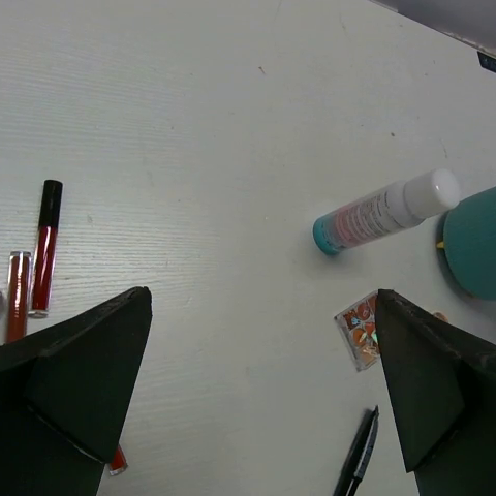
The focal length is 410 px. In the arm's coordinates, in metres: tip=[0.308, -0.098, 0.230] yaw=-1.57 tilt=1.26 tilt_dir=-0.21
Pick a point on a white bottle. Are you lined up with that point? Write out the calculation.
White bottle: at (394, 209)
Going straight down, the gripper lands at: (128, 342)
Gap right in the picture: about 0.180 m
Gap up in the picture: about 0.110 m
Picture right, in the arm's axes = (cos(yaw), sin(yaw)) = (cos(-1.57), sin(-1.57)) = (0.001, -1.000)
Picture up, in the arm's axes = (-sin(yaw), cos(yaw)) = (1.000, 0.001)
Move = gap right * picture right + gap up * picture up = 0.180 * (0.001, -1.000) + 0.110 * (1.000, 0.001) = (0.110, -0.180) m
Goal = tip + move = (0.308, -0.098) + (0.110, -0.180) = (0.418, -0.278) m
Length of the move = sqrt(0.110^2 + (-0.180)^2) = 0.211 m
Lined up (within 0.02 m)? 0.211 >= 0.02, so no
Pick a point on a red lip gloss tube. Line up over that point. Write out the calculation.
Red lip gloss tube: at (52, 195)
Going straight down, the gripper lands at: (128, 342)
Gap right in the picture: about -0.072 m
Gap up in the picture: about 0.106 m
Picture right, in the arm's axes = (cos(yaw), sin(yaw)) = (cos(-1.57), sin(-1.57)) = (0.001, -1.000)
Picture up, in the arm's axes = (-sin(yaw), cos(yaw)) = (1.000, 0.001)
Move = gap right * picture right + gap up * picture up = -0.072 * (0.001, -1.000) + 0.106 * (1.000, 0.001) = (0.106, 0.072) m
Goal = tip + move = (0.308, -0.098) + (0.106, 0.072) = (0.414, -0.026) m
Length of the move = sqrt(0.106^2 + 0.072^2) = 0.128 m
Lined up already (within 0.02 m)? 0.128 >= 0.02, so no
